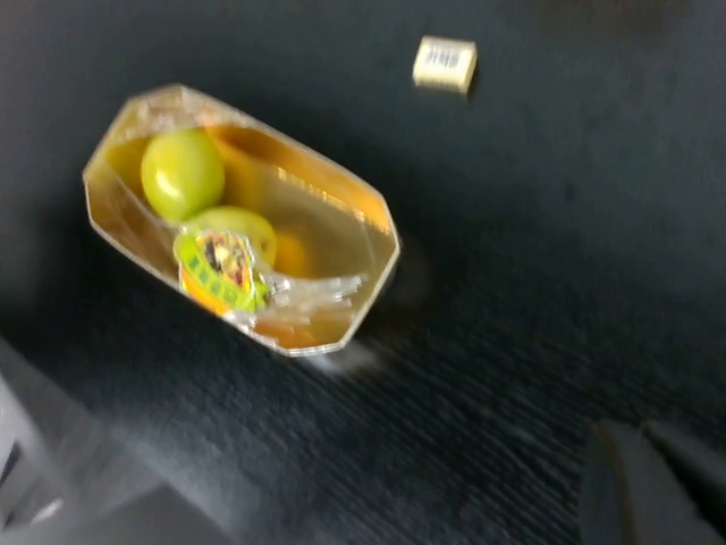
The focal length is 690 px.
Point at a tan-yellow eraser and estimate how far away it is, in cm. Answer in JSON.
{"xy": [445, 65], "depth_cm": 41.2}
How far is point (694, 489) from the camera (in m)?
0.094
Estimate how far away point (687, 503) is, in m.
0.089
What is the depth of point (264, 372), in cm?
39.7
